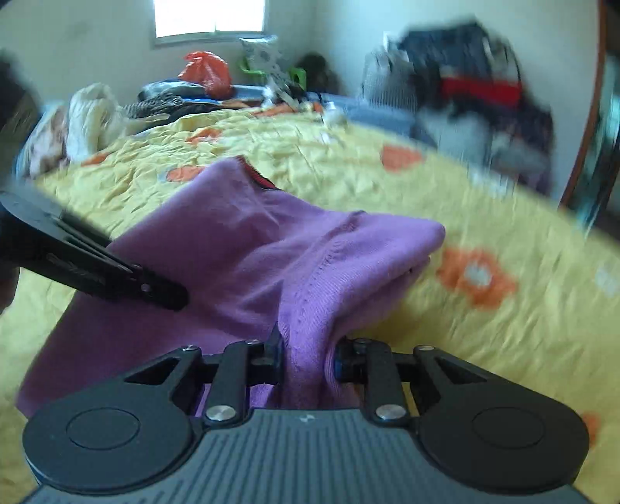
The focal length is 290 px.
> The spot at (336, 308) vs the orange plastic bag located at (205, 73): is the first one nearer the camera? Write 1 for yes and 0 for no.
1
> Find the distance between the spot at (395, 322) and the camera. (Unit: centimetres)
Roughly 22.1 centimetres from the viewpoint.
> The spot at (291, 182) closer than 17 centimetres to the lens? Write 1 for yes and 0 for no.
0
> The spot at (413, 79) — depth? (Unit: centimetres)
The spot at (413, 79) sits about 147.2 centimetres away.
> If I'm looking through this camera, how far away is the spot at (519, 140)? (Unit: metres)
I'd say 1.311 metres.
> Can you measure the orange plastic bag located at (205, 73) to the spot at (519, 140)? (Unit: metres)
1.866 metres or so.
